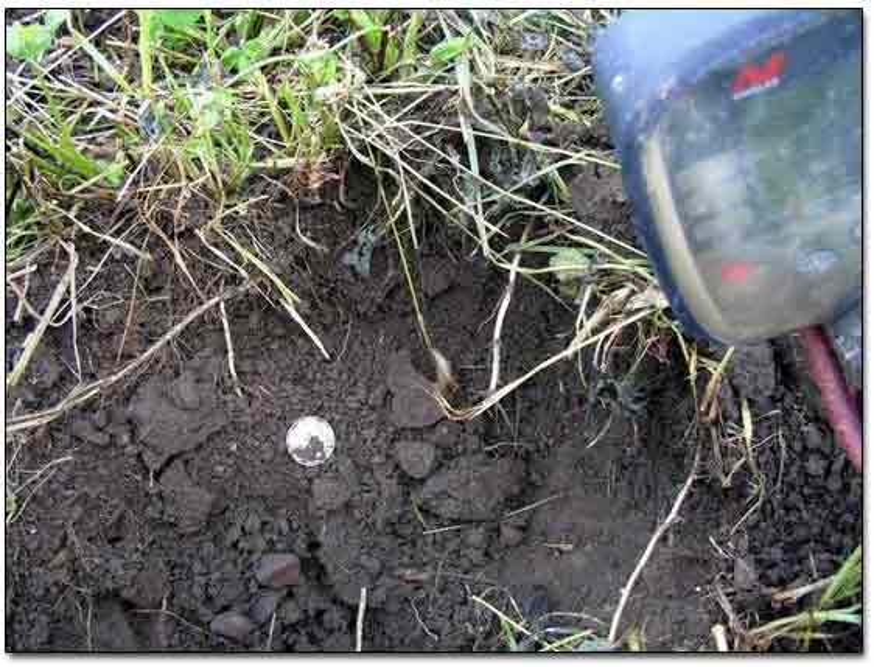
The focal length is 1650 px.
- Find the distance between the silver coin and the camera. Use metres.
- 0.658 m
- What's the depth of the point at (x=815, y=237) in this frame? Use metres.
- 0.532 m
- Please compute the straight-line distance between the exposed root at (x=122, y=372) and the small stone in soil at (x=411, y=395). Use metres.
- 0.115 m
